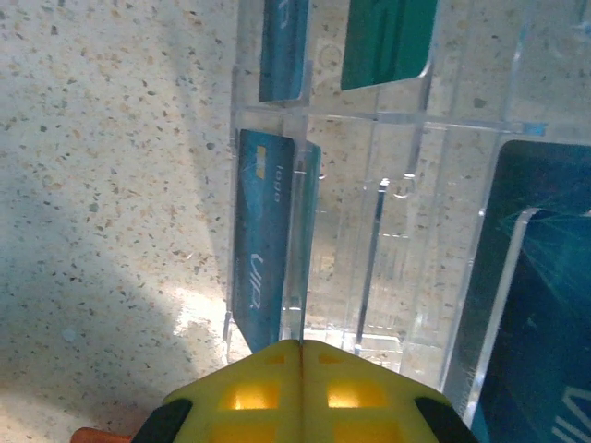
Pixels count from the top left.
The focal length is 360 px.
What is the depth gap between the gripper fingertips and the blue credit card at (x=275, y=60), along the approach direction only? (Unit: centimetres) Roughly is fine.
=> Approx. 6 centimeters
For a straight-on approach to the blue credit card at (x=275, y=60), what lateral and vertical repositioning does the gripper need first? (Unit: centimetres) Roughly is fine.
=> 1 centimeter left / 7 centimeters up
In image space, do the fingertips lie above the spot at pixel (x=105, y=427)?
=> Yes
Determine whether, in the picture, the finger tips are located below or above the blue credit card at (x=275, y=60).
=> Below
